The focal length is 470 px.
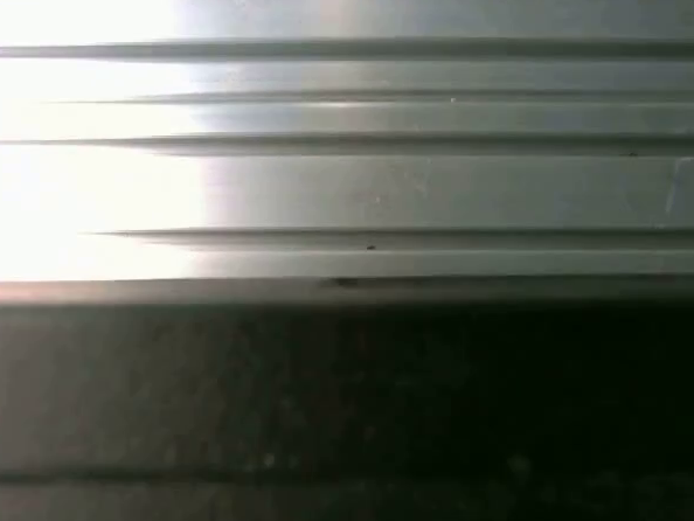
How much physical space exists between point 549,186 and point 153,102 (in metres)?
0.170

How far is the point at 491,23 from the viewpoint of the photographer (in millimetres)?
193

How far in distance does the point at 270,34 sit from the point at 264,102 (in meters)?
0.028

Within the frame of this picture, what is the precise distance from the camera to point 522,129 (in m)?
0.193

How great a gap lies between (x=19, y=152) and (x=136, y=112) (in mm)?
53

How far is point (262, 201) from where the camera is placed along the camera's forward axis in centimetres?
19.6

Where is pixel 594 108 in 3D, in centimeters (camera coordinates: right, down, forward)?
(10.2, -6.3, 19.3)

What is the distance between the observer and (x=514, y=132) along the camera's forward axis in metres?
0.194

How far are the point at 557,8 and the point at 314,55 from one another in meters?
0.102

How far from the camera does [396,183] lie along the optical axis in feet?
0.647

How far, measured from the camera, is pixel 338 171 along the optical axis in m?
0.196

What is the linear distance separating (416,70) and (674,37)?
0.106 m

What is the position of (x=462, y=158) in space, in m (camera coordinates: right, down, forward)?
(0.048, -0.043, 0.196)

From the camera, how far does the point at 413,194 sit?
0.198m

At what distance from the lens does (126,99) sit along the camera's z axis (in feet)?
0.628

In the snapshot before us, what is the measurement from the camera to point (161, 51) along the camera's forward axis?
7.52 inches

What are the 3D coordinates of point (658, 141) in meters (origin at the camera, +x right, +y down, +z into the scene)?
(0.130, -0.049, 0.196)

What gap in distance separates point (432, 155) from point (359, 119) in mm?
34
